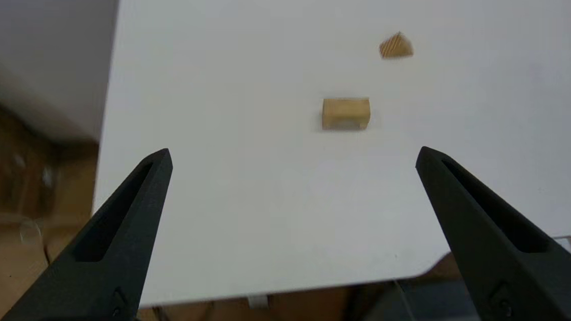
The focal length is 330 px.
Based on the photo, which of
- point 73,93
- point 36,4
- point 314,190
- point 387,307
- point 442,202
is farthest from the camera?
point 73,93

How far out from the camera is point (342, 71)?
1.595ft

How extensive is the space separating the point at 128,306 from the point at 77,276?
1.6 cm

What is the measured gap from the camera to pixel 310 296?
368 millimetres

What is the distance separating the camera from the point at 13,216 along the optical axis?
1.045m

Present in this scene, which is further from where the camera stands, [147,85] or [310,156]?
[147,85]

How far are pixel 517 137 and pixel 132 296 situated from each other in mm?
491

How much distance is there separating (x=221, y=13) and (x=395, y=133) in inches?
13.55

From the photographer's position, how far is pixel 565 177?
1.331ft

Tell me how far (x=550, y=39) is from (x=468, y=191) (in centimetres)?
54.5

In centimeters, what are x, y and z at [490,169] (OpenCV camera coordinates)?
(25.7, 1.1, 41.4)

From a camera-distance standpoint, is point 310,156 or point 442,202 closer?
point 442,202

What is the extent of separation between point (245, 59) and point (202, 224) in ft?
0.849

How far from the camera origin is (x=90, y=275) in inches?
2.63

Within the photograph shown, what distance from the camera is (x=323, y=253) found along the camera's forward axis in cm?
38.2

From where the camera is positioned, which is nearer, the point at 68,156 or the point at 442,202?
the point at 442,202

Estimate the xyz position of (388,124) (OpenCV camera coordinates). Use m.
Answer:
(0.139, -0.049, 0.448)

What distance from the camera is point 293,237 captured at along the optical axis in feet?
1.283

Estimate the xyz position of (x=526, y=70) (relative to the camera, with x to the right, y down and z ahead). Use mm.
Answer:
(339, -127, 471)

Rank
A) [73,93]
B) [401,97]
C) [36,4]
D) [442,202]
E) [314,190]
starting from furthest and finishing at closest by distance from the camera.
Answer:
[73,93] → [36,4] → [401,97] → [314,190] → [442,202]

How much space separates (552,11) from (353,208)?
1.445ft

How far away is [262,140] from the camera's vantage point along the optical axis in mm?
447

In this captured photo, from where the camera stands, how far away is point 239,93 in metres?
0.480
